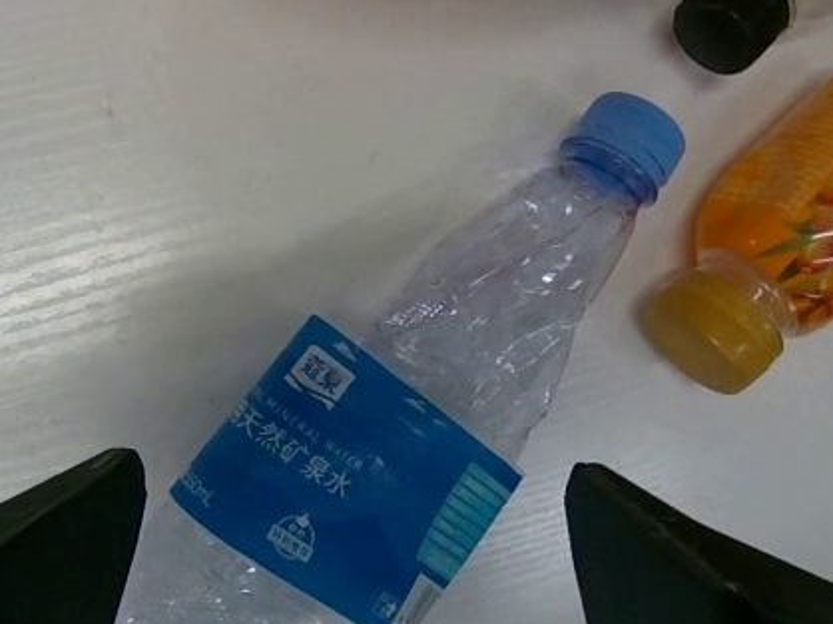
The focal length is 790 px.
Which vertical edge of the frame is not the closest one to the black cap seen at (732, 10), left or right?
left
Which should a helper touch first if told to work through the objects from right to left in this photo, the blue-labelled bottle seen at (353, 479) or the black cap seen at (732, 10)?
the black cap
If the blue-labelled bottle seen at (353, 479) tows the orange bottle seen at (832, 200) behind it, which way is the pair heading in the image, right or left?
left
Suppose the orange bottle seen at (832, 200) gets bumped rightward in the photo. Does that move it toward the centre?
no
